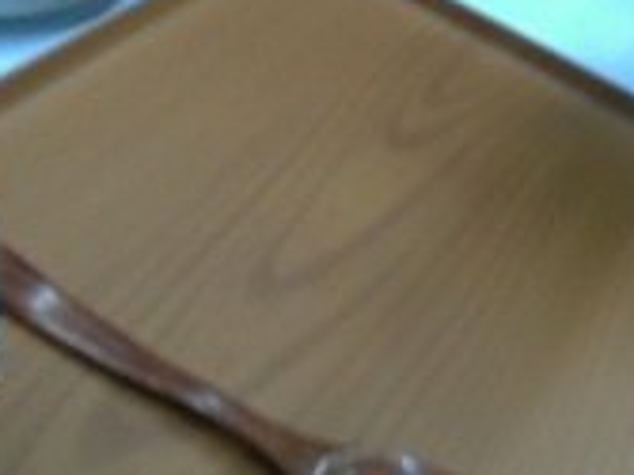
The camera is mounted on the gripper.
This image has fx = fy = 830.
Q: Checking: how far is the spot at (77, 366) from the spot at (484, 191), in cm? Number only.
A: 17.5
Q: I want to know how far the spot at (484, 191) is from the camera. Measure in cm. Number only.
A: 33.2
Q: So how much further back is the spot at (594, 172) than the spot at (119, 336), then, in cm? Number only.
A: 11.5
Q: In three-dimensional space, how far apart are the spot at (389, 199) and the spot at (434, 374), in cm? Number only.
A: 7.7
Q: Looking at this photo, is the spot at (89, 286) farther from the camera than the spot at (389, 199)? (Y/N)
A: N
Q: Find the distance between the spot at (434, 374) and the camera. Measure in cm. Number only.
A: 26.4
